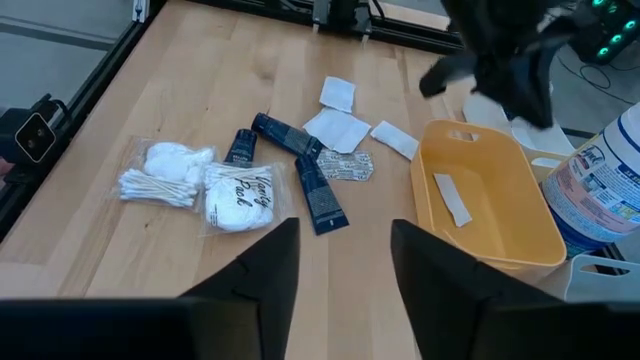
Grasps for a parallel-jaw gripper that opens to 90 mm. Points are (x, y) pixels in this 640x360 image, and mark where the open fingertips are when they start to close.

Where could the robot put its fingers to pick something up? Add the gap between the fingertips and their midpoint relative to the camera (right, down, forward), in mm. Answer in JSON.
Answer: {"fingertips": [[396, 189], [435, 200]], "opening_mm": 55, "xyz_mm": [129, 23, 431]}

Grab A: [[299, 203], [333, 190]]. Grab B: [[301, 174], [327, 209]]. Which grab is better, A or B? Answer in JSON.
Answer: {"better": "A", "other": "too_narrow"}

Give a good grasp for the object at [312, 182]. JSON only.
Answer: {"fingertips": [[295, 198], [331, 185]]}

